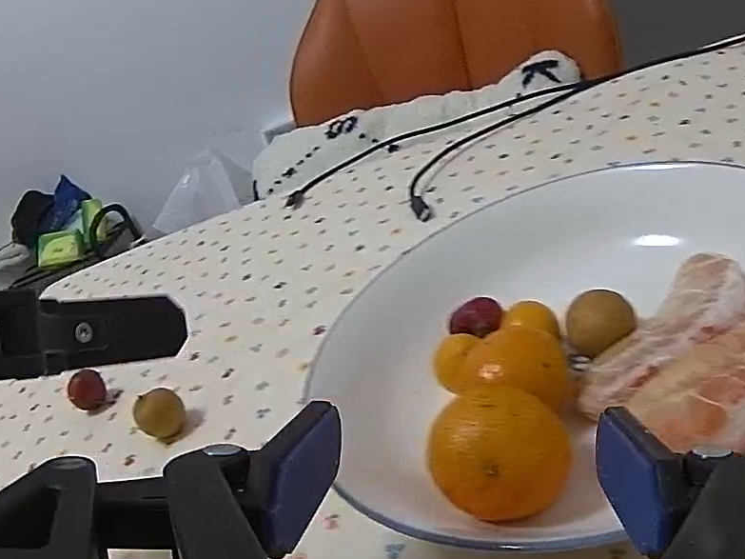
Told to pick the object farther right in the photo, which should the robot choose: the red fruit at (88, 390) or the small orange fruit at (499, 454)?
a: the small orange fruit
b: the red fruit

a

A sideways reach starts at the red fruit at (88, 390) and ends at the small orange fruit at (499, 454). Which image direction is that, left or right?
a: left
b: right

b

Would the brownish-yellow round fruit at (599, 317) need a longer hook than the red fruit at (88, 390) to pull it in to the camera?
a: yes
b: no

b

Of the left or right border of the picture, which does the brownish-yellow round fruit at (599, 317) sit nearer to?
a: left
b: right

b

